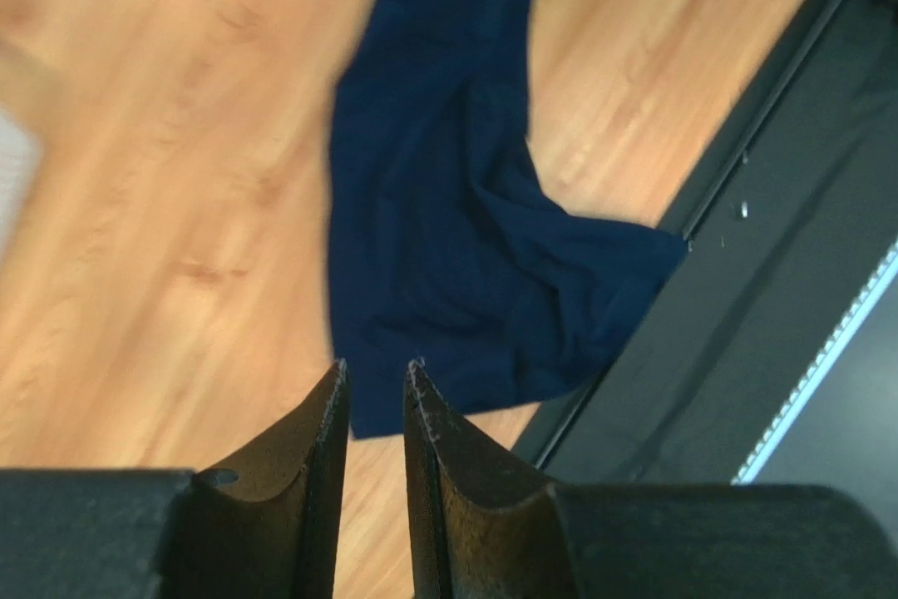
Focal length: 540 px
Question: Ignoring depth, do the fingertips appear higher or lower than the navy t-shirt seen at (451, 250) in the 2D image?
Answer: In the 2D image, the fingertips appear lower than the navy t-shirt seen at (451, 250).

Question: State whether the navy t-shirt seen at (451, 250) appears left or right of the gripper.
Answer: Right!

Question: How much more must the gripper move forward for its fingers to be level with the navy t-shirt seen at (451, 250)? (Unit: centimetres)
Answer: That'd be 21.7 cm.

